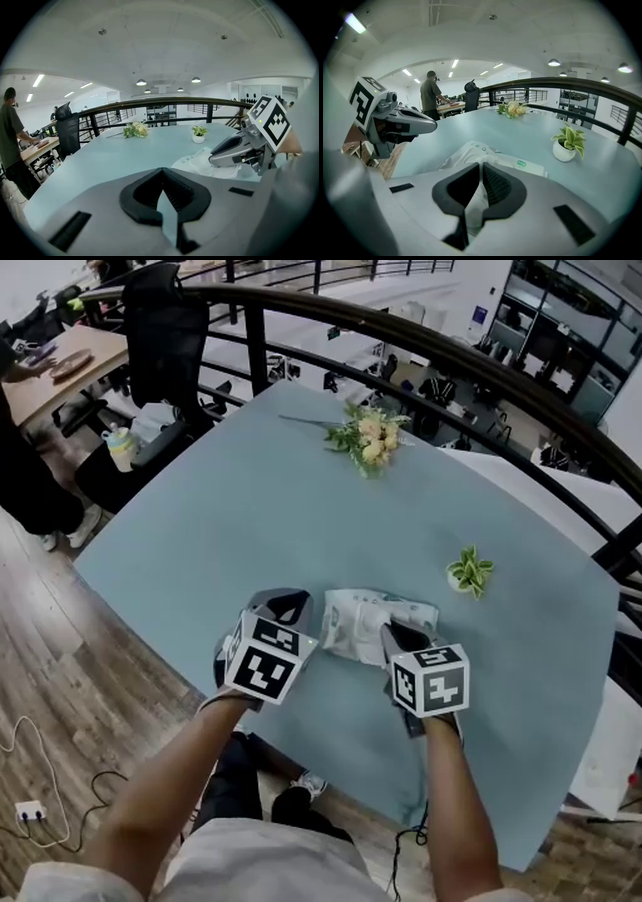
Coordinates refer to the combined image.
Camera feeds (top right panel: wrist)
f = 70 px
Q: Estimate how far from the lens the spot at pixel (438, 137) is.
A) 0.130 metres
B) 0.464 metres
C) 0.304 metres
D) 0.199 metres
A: C)
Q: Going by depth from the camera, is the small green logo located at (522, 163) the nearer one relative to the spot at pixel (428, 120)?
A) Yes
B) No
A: A)
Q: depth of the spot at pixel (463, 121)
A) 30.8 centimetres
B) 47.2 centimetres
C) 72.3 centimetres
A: B)
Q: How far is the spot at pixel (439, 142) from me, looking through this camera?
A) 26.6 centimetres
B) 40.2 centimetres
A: A)
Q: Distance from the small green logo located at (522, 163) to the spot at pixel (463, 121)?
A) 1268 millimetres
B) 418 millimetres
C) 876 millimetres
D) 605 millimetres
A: B)
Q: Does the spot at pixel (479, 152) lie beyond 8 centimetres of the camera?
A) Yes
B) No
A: A)
